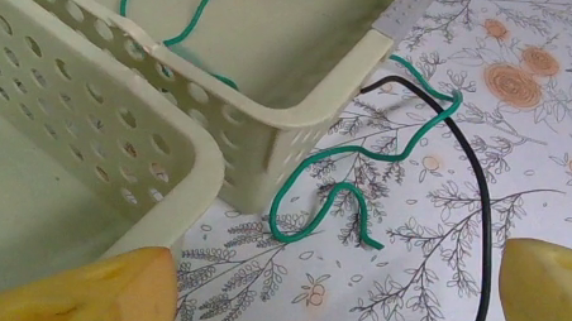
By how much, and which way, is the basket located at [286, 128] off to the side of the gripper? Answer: left by 1.5 centimetres
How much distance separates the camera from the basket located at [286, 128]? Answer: 15.3 centimetres
